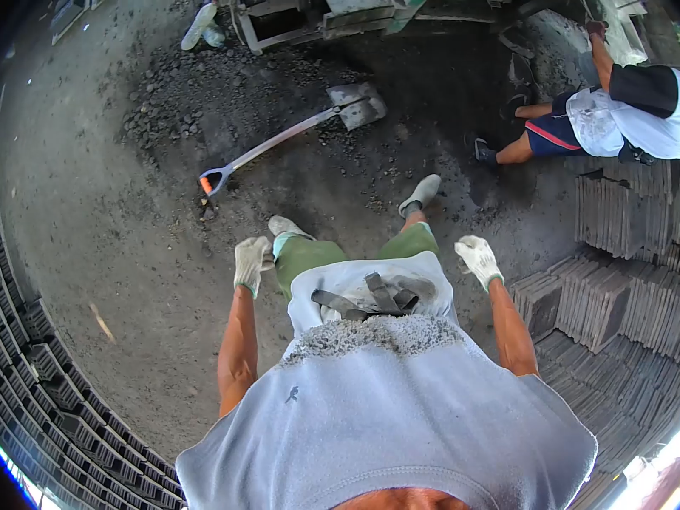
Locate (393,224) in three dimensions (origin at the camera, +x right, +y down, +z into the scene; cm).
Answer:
(26.3, -15.0, 126.7)

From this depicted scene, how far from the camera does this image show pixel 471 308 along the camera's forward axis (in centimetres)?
136.1

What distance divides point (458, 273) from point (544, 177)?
0.856 metres

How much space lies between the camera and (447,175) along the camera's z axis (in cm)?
122.0

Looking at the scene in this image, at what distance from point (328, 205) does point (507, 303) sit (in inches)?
35.97

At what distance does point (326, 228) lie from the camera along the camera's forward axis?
1227 millimetres

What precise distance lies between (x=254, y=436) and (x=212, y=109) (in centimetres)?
126.8

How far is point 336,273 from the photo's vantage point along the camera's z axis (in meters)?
0.496

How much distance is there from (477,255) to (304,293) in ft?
1.262

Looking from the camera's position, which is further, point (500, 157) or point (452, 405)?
point (500, 157)

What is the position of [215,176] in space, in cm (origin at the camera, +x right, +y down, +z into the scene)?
(-57.3, -35.8, 106.1)

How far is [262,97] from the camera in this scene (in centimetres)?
98.6

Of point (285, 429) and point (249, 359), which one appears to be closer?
point (285, 429)

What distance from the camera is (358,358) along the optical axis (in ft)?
0.828

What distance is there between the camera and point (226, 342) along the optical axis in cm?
40.5

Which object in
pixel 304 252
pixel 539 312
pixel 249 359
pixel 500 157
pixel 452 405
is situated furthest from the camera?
pixel 539 312

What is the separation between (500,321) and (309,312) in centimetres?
36.5

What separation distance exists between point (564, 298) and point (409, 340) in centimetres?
161.4

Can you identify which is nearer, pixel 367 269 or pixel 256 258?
pixel 367 269

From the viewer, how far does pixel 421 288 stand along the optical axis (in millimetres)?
386

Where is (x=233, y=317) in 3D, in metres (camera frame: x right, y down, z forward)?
(-0.200, 0.116, 0.450)

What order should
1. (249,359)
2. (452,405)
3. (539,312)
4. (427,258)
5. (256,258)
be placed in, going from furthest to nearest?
(539,312), (256,258), (427,258), (249,359), (452,405)

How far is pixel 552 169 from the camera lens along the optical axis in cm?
116.2
